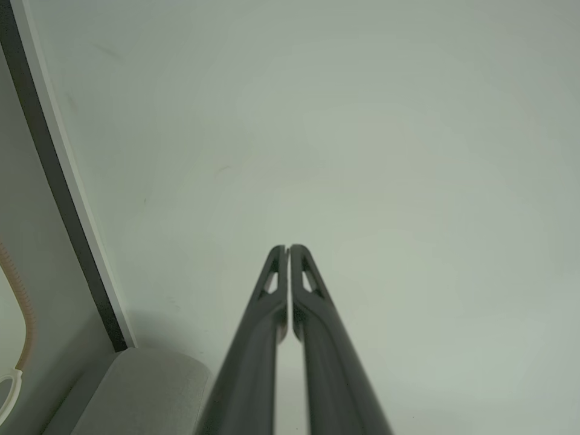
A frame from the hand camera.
How far is the surface at column 92, row 417 from me, looking through this camera? 20.9 inches
Depth of the surface at column 114, row 240 from the viewer? 26.3 inches
Give me the range from the camera to the surface at column 463, row 294. 28.8 inches
